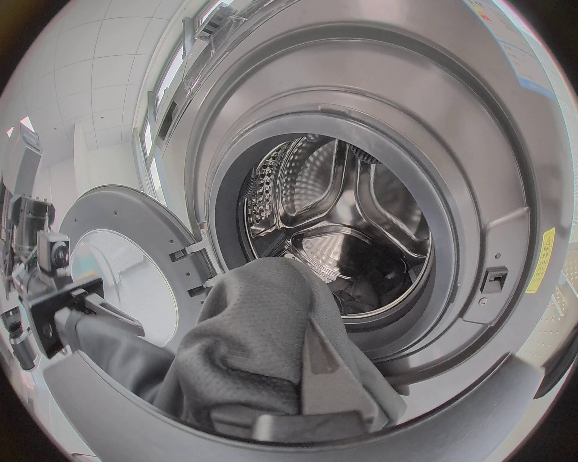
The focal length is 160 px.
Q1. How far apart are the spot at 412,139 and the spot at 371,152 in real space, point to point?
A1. ~29 mm

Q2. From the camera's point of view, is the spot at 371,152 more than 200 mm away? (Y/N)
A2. N

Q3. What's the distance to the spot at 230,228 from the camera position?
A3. ~263 mm

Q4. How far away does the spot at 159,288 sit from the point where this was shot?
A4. ~235 mm

